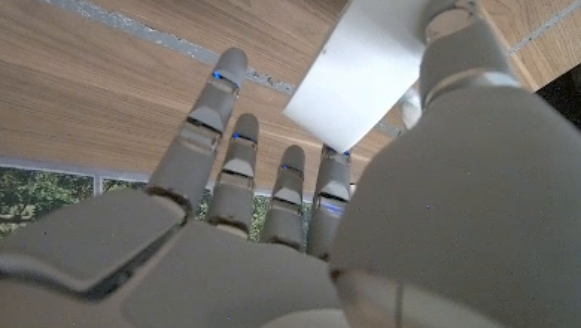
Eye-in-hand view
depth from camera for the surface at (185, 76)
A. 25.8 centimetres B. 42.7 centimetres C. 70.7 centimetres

B

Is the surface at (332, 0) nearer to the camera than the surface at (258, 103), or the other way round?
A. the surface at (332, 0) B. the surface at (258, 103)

A

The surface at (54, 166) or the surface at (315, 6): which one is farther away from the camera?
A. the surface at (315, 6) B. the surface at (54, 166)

B

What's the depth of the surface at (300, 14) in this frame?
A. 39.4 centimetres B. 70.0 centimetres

A

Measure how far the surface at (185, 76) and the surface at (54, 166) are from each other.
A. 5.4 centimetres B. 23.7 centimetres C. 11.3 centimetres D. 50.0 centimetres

B

